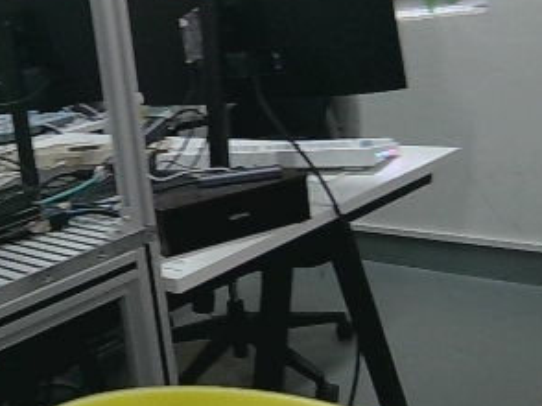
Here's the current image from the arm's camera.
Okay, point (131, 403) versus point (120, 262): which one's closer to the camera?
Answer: point (131, 403)
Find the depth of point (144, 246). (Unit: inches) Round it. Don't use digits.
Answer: thirty-nine inches
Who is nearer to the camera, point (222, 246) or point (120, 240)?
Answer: point (120, 240)
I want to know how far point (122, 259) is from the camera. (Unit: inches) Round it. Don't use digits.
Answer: thirty-eight inches
